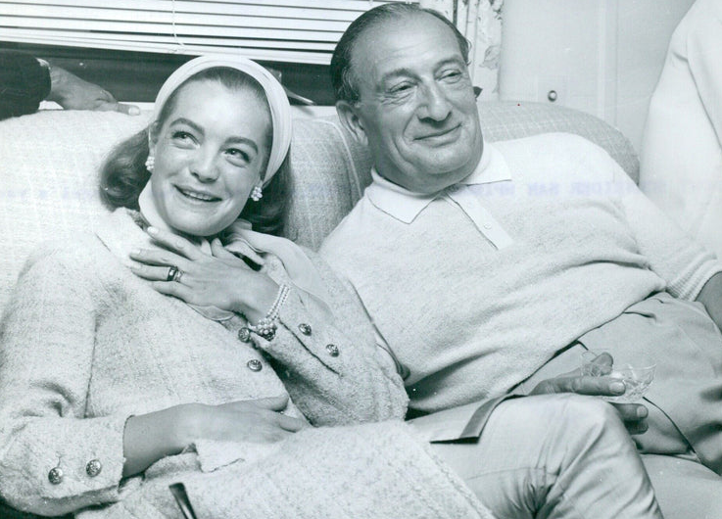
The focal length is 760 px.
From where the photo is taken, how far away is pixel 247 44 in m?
1.29

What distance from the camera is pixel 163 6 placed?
4.13ft

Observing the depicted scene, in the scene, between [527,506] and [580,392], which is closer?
[527,506]

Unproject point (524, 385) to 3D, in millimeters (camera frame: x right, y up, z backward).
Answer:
(273, -210, -1273)

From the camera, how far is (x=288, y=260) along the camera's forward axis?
1.27 meters

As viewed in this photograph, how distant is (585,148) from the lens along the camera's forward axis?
152 cm

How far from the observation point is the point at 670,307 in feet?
4.38

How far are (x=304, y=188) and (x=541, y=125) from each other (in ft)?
1.95

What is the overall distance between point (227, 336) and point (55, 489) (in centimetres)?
31

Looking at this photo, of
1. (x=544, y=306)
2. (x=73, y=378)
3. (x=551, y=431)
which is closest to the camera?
(x=551, y=431)

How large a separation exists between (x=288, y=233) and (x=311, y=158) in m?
0.18

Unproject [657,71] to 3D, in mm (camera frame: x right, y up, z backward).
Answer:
(538, 340, -1384)

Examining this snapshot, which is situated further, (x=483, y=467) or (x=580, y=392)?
(x=580, y=392)

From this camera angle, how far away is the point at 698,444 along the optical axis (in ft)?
3.90

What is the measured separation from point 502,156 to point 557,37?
237 millimetres

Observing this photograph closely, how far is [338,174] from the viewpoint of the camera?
1.51m

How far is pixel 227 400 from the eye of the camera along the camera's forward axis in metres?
1.10

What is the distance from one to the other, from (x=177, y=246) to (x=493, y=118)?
2.71ft

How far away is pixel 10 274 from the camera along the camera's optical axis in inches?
45.2

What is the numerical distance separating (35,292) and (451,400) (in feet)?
2.26

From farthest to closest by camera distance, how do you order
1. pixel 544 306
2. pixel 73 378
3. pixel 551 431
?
pixel 544 306, pixel 73 378, pixel 551 431

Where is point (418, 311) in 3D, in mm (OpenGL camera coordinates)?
(98, -89, -1300)

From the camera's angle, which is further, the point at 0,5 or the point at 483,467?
the point at 0,5
